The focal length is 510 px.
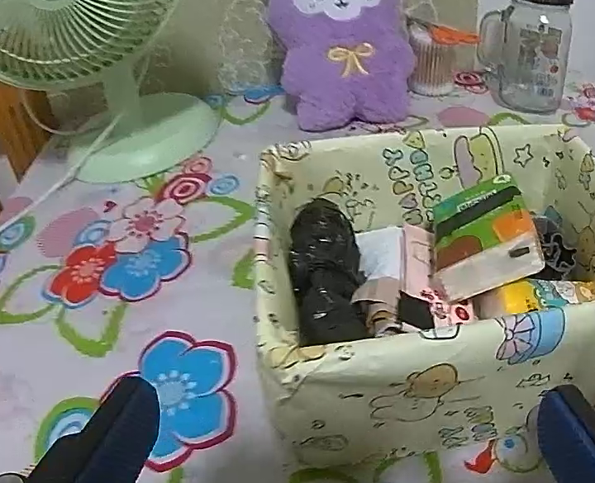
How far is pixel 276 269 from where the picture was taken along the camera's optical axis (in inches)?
8.75

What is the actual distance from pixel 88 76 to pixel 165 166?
121 millimetres

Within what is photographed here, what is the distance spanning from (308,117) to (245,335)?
0.874 ft

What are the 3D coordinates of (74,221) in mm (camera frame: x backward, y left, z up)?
(-431, 203, 18)

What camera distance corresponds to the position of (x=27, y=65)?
1.182 ft

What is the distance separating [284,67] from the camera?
0.499 m

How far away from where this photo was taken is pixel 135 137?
0.497 metres

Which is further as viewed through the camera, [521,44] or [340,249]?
[521,44]

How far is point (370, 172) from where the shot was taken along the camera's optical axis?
29.7cm

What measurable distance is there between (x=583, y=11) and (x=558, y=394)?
26.17 inches

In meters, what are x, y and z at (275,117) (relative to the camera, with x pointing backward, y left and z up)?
(-0.547, 0.025, 0.135)

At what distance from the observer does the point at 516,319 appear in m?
0.171

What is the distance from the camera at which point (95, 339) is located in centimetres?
32.0

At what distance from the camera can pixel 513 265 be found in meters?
0.226

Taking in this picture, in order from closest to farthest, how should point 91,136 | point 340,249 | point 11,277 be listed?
point 340,249
point 11,277
point 91,136

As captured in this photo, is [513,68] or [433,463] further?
[513,68]

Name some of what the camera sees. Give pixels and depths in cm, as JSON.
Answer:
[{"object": "purple plush toy", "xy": [342, 30], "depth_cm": 46.8}, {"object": "cotton-swab tub", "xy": [430, 57], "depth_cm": 52.8}, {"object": "pale green cartoon-print box", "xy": [406, 392], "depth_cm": 18.3}]

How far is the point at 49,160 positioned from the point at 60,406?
346mm
